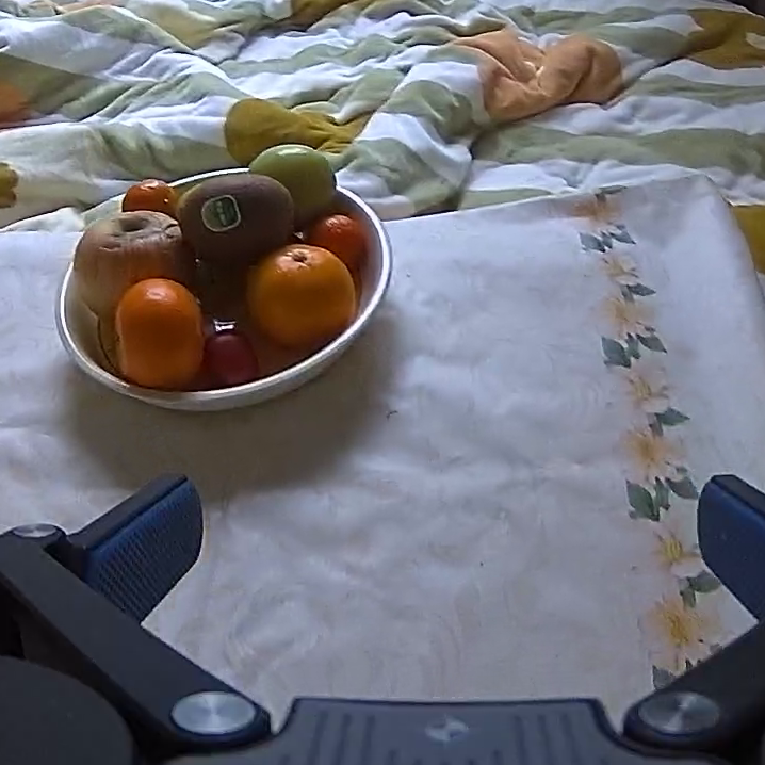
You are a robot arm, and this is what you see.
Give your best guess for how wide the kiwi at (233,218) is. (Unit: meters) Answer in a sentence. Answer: Measured across, the kiwi at (233,218) comes to 0.062 m.
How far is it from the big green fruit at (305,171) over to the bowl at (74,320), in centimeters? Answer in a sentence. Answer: In the real scene, the big green fruit at (305,171) and the bowl at (74,320) are separated by 15.9 cm, point to point.
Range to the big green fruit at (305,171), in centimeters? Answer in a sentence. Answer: The range from the camera to the big green fruit at (305,171) is 45.5 cm.
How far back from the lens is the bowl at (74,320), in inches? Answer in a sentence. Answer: The distance between the lens and the bowl at (74,320) is 16.2 in.
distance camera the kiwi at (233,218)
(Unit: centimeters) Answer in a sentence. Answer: The kiwi at (233,218) appears at a camera distance of 40.6 cm.
